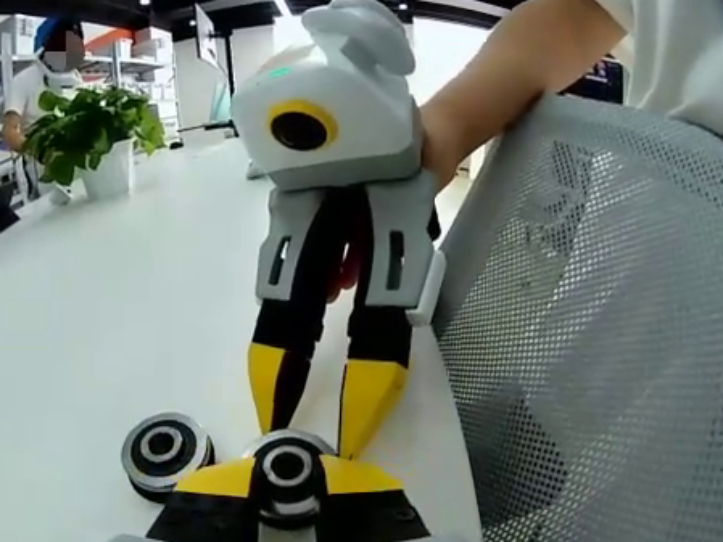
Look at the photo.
1. Depth reading at the point at [243, 49]? Roughly is fine. Say it as you would aloud.
four hundred thirty-three centimetres
2. please estimate depth for the point at [318, 113]
Roughly is fine. Say it as you would aloud.
twelve centimetres
3. Guess how far the point at [364, 168] is from the lens. Roughly is fine. Say it as you would aloud.
fifteen centimetres
